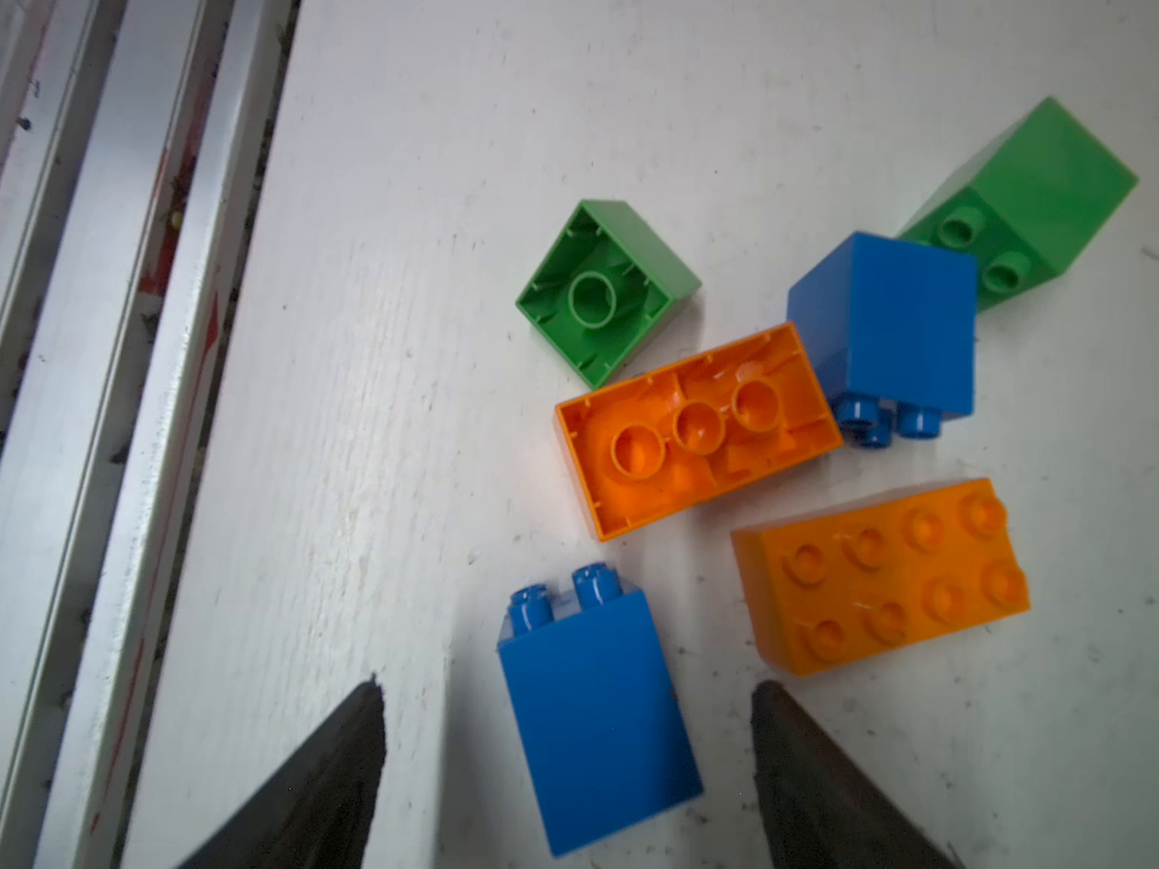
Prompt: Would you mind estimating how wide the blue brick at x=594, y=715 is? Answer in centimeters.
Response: 3.2 cm

